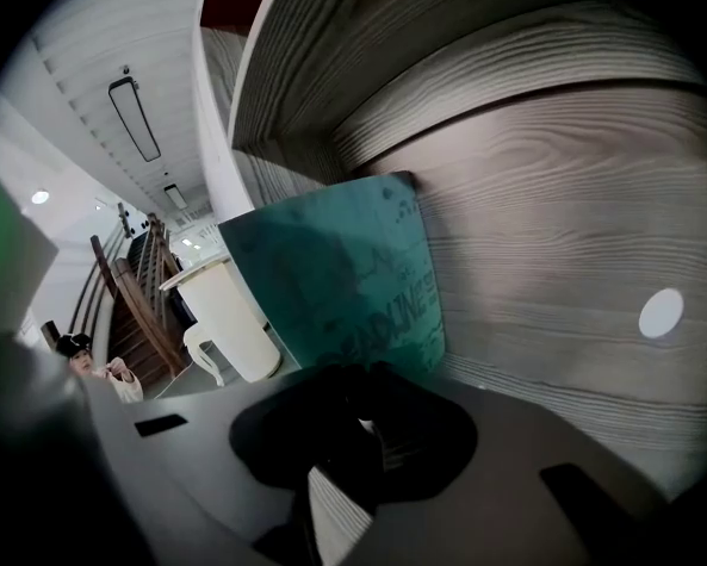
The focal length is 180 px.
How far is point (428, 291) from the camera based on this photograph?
0.628ft

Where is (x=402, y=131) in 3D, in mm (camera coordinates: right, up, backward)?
(44, 136, -130)

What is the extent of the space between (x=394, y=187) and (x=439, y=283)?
4.69 inches

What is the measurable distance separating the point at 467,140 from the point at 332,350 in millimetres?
193

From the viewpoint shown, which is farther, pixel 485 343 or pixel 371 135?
pixel 485 343

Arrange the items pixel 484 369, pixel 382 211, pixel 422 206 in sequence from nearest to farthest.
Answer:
pixel 382 211 → pixel 422 206 → pixel 484 369

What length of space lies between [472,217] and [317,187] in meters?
0.16

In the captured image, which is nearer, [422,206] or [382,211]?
[382,211]

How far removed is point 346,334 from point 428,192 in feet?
0.49

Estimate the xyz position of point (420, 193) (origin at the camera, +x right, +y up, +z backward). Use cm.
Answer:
(6.6, 8.8, -16.1)

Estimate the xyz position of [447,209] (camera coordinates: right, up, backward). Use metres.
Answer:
(0.088, 0.069, -0.150)

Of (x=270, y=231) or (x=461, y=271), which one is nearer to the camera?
(x=270, y=231)

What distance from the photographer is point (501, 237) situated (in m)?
0.12

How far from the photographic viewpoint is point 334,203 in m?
0.12

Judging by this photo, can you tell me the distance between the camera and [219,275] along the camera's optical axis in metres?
0.86

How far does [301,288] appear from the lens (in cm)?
10.8

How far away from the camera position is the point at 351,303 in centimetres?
13.2

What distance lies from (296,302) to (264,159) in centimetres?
14.2

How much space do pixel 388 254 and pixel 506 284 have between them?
0.12 m

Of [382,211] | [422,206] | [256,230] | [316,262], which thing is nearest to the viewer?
[256,230]

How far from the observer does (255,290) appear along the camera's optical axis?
93mm

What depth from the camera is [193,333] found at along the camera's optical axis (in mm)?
1009

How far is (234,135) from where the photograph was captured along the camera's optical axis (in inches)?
4.15
